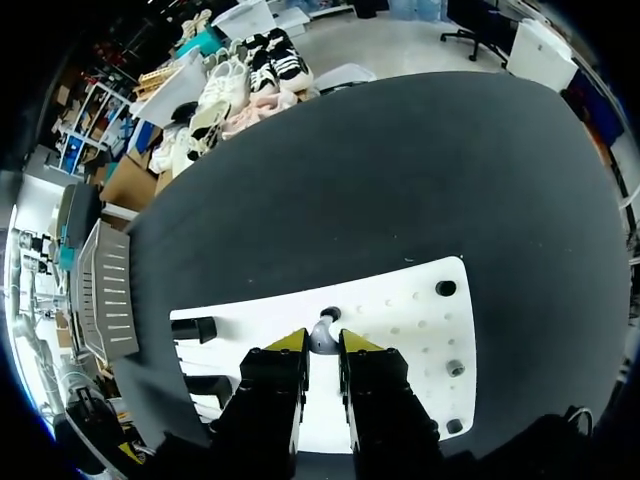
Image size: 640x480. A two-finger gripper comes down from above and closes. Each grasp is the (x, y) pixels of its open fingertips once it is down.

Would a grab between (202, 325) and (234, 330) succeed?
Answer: Yes

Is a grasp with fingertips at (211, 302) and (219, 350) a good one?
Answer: Yes

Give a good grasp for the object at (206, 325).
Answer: [[210, 305], [224, 348]]

